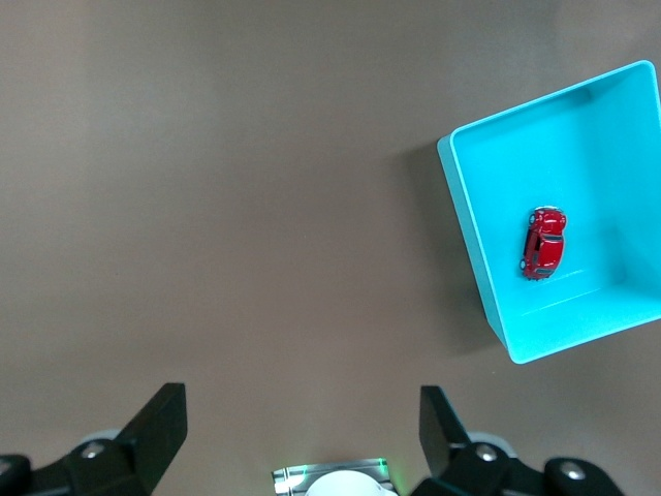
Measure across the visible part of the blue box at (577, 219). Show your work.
Physical span ≈ 31.3 cm
Endpoints: (542, 97), (611, 334)
Span in pixels = √((611 − 542)² + (334 − 97)²) = 247 px
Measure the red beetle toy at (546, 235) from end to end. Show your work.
Physical span ≈ 10.0 cm
Endpoints: (538, 279), (552, 208)
Span in pixels = √((552 − 538)² + (279 − 208)²) = 72 px
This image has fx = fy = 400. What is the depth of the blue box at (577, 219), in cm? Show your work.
Distance = focal length × physical span ÷ span in pixels = 400 × 31.3 ÷ 247 = 50.7 cm
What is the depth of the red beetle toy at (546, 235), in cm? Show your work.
Distance = focal length × physical span ÷ span in pixels = 400 × 10.0 ÷ 72 = 55.6 cm
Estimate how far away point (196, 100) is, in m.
0.521
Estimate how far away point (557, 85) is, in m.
0.517
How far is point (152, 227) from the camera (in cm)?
55.9
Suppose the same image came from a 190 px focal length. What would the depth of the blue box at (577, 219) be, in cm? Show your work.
Distance = focal length × physical span ÷ span in pixels = 190 × 31.3 ÷ 247 = 24.1 cm
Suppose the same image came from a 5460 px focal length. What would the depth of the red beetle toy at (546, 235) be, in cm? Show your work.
Distance = focal length × physical span ÷ span in pixels = 5460 × 10.0 ÷ 72 = 758.3 cm
